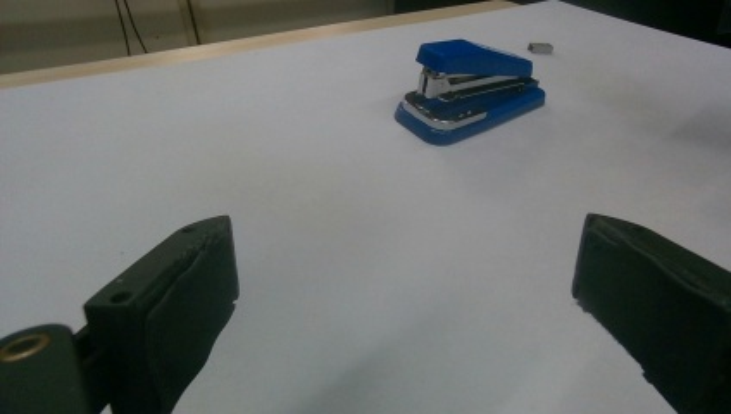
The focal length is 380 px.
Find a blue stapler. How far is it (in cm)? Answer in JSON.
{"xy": [478, 90], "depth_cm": 28.4}
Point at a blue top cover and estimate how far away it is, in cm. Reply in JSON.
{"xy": [457, 56], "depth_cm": 25.0}
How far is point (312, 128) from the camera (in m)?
0.28
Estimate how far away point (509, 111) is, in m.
0.30
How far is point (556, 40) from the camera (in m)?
0.45
